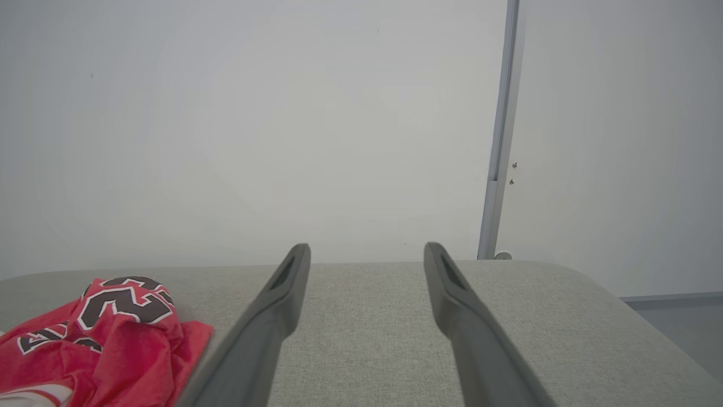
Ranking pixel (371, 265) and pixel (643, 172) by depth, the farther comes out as pixel (643, 172).
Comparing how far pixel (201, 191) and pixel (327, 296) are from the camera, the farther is pixel (201, 191).
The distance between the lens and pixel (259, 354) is seven centimetres.
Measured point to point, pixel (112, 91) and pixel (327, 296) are fifty-six centimetres apart.
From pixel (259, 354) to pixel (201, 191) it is sixty centimetres.
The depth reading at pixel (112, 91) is fifty-one centimetres.
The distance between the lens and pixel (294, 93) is fifty-two centimetres.
